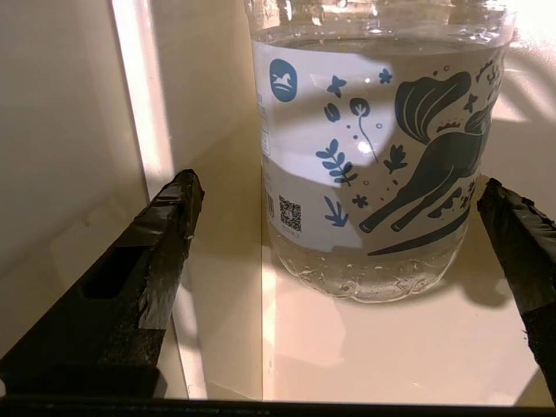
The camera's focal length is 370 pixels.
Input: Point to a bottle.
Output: (376, 145)
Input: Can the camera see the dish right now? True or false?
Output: false
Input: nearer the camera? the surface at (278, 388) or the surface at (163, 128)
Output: the surface at (163, 128)
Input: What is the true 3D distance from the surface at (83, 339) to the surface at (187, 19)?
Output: around 88mm
